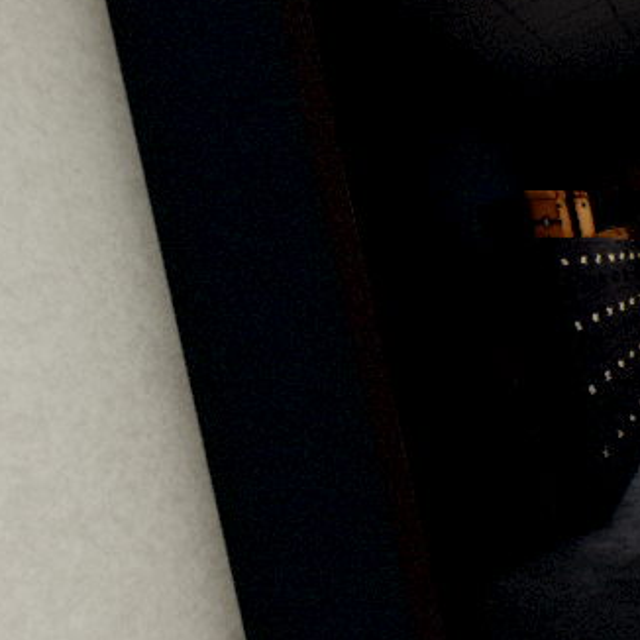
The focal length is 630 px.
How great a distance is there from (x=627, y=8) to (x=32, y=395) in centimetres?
494

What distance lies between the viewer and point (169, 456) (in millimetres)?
1790

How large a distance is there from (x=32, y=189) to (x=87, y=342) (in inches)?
16.3

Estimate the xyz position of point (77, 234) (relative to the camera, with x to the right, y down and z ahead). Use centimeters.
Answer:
(-66, -23, 169)

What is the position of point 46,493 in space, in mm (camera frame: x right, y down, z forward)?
(-660, 420, 1470)

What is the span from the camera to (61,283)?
1.62 metres

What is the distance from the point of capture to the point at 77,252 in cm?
168

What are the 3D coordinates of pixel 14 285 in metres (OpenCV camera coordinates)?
(-0.75, -0.08, 1.52)

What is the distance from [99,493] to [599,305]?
2950mm

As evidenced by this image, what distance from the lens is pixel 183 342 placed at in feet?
6.27

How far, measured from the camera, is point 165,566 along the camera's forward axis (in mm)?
1702

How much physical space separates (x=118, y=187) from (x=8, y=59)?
412 millimetres

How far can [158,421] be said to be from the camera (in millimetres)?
1782

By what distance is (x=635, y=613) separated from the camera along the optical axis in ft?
6.74

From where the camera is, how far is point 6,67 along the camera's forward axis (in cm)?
162

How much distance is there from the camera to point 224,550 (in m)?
1.89

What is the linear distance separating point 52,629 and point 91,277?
0.88 m
